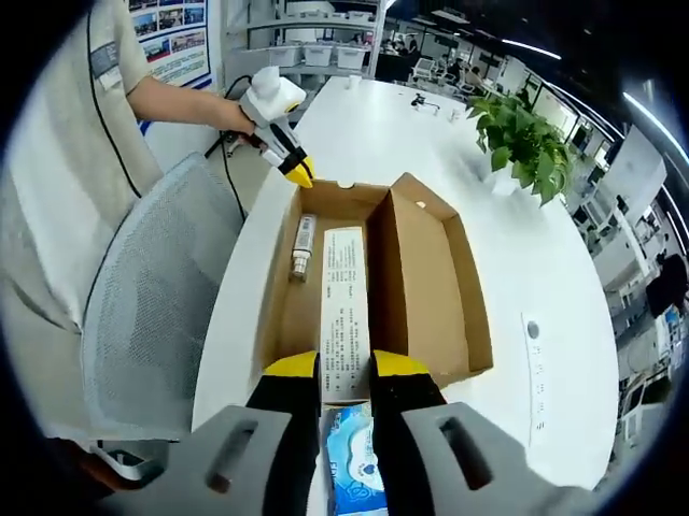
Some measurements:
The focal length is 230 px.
Work out how far point (408, 253) is from the camera's viewpoint. Measure in mm. Around 302 mm
What distance is there between point (196, 329) and point (242, 348)? Measure in mm. Around 107 mm
Is point (154, 285) nearer the camera than point (483, 218) is? (Y/N) Y
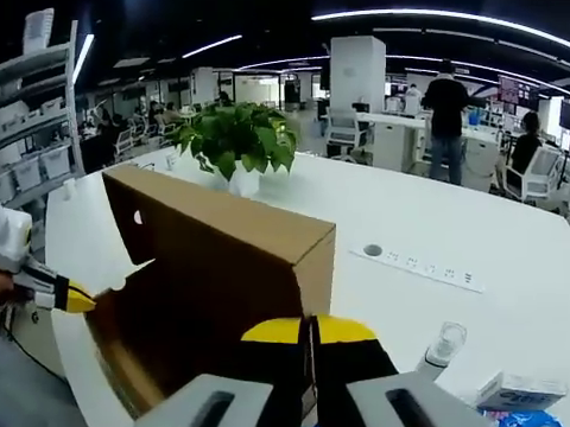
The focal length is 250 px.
Work out how far point (324, 64) is from the camera's viewpoint. Measure in mm. Around 5161 mm
What distance is there between point (362, 161) and point (386, 30)? Measure in mm. Around 3297 mm
Is point (377, 187) nearer the camera than point (386, 30) is? (Y/N) Y
